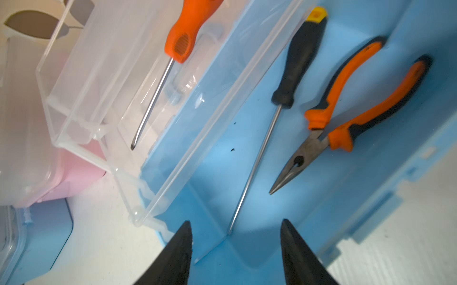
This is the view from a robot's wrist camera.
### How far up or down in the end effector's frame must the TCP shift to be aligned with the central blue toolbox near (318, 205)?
down by 3.2 cm

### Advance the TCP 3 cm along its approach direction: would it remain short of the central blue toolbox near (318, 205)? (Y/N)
Y

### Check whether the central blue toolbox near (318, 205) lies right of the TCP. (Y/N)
Y

